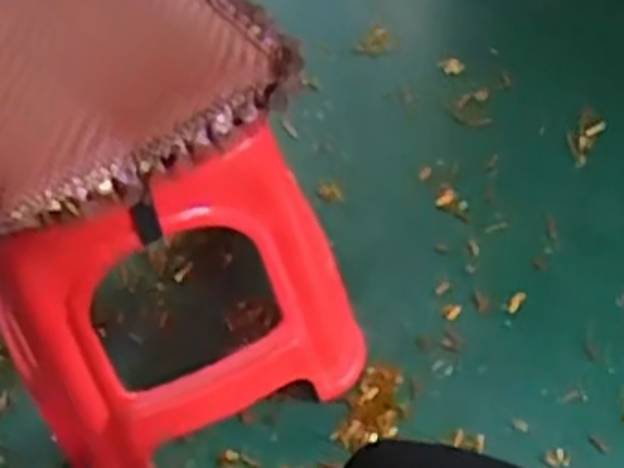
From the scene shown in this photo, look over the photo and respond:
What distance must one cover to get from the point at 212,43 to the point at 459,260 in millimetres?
536

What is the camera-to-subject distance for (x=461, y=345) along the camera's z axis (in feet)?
4.309

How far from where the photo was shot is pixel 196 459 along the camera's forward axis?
1.247m

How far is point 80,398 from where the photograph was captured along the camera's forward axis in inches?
44.44

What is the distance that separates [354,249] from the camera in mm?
1376

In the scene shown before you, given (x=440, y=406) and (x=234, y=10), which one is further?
(x=440, y=406)

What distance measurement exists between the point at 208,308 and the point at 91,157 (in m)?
0.469

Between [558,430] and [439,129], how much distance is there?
477mm

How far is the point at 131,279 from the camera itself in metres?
1.382

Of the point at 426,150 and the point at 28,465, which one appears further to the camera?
the point at 426,150

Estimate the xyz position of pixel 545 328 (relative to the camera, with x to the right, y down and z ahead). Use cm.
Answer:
(29.7, 12.0, 133.1)

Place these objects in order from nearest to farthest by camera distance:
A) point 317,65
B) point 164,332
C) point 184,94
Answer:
point 184,94 < point 164,332 < point 317,65

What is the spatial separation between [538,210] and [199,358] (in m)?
0.494

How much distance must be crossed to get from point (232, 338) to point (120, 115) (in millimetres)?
495

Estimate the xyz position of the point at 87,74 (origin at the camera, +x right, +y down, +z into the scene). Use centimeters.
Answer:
(-19.9, -14.1, 96.8)

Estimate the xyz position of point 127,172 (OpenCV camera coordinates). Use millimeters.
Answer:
(-157, -52, 925)

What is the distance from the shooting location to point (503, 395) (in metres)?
1.262

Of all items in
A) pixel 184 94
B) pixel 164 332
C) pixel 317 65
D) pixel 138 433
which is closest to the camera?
pixel 184 94

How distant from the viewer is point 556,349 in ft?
4.271

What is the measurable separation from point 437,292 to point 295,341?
0.243 m

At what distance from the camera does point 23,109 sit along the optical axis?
3.169ft

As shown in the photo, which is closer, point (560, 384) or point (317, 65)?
point (560, 384)

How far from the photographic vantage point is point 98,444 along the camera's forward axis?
1.187 meters
